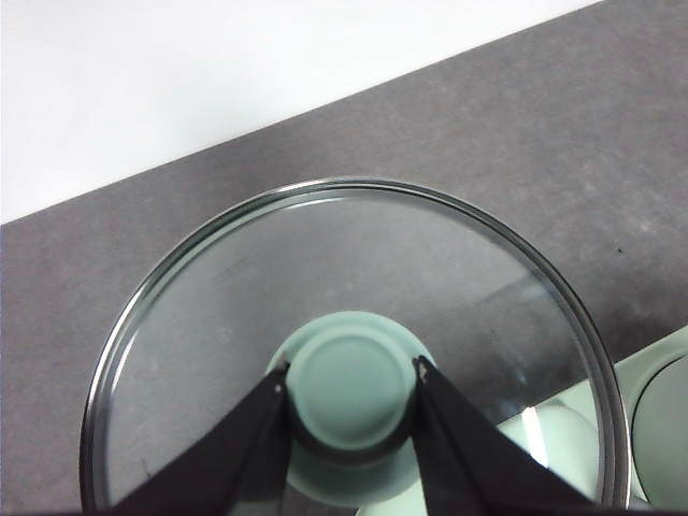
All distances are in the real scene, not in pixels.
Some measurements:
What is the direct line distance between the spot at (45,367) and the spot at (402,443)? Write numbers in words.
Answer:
forty-two centimetres
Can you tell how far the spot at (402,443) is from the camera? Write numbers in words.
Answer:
ten centimetres
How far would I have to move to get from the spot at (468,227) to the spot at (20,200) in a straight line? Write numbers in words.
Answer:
forty-seven centimetres
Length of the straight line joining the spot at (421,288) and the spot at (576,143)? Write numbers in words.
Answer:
twenty-four centimetres
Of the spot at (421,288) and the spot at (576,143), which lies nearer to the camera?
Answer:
the spot at (421,288)
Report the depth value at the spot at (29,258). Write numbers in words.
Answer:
forty-seven centimetres
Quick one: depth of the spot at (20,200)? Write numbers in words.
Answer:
forty-seven centimetres
